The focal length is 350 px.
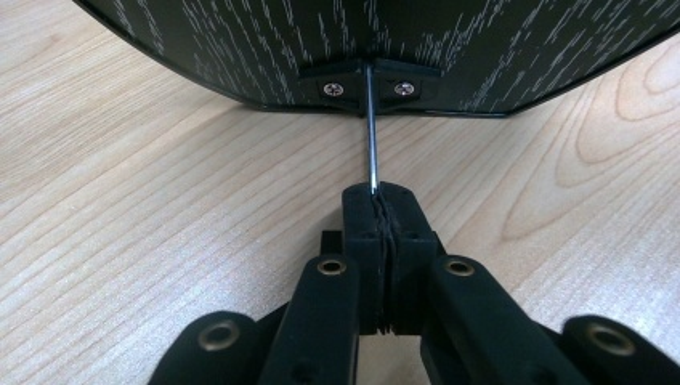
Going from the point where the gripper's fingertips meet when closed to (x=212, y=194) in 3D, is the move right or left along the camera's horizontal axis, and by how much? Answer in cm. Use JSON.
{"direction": "left", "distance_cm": 5.5}

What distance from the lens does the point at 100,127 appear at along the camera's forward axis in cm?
14.3

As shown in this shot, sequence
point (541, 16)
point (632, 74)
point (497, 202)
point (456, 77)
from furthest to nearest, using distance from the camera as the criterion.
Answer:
1. point (632, 74)
2. point (497, 202)
3. point (456, 77)
4. point (541, 16)

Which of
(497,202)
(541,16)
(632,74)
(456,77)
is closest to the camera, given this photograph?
(541,16)

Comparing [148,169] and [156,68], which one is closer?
[148,169]

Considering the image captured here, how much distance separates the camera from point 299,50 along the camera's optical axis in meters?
0.087

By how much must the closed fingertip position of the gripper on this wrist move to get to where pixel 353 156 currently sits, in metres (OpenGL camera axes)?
(-0.005, 0.020, -0.017)

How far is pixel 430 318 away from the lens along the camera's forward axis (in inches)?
2.85

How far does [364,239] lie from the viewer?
0.076m

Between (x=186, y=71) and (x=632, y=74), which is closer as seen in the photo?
(x=186, y=71)

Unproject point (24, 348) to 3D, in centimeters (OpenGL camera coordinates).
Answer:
(-8.9, -4.5, -9.8)

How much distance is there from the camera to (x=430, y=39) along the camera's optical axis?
7.8 centimetres

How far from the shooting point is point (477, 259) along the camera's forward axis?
0.105 m

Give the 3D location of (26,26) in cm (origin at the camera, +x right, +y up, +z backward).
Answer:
(-16.7, 8.9, -18.5)

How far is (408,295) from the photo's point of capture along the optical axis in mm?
76

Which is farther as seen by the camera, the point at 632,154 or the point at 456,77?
the point at 632,154

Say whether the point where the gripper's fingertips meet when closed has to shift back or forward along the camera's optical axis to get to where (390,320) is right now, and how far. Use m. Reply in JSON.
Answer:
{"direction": "back", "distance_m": 0.032}

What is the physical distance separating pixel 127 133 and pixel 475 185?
136 millimetres

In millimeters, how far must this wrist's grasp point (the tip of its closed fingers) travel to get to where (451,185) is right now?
31

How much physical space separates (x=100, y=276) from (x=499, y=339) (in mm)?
115

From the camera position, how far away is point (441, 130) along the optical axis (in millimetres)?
133

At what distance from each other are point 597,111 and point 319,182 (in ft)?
0.365

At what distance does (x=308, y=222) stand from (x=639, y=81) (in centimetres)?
14.6

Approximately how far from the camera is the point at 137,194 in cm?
12.5

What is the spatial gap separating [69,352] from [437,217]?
0.116m

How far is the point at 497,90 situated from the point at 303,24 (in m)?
0.058

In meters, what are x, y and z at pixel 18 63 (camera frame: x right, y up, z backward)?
(-0.156, 0.063, -0.169)
